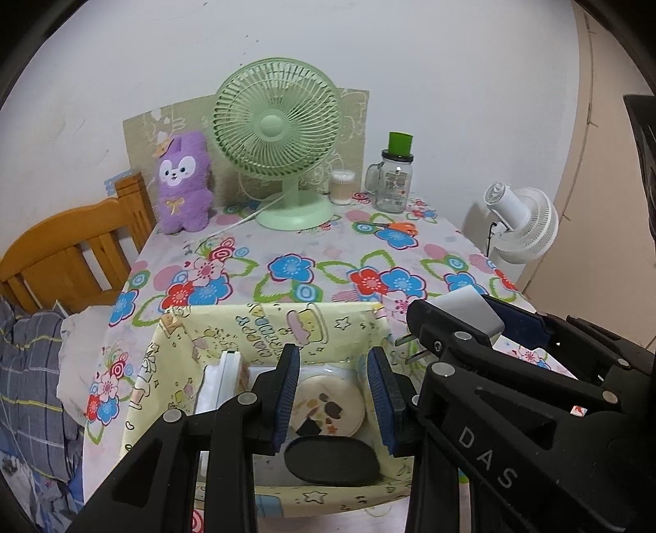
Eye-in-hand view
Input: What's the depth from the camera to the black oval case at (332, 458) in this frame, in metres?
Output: 0.163 m
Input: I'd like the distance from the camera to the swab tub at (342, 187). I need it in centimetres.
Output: 56.1 cm
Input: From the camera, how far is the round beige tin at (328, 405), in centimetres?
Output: 22.0 cm
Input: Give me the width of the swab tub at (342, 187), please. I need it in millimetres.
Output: 67 mm
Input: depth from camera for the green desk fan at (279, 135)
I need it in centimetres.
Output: 32.4 cm
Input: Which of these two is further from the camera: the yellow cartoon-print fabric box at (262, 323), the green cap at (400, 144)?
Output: The green cap
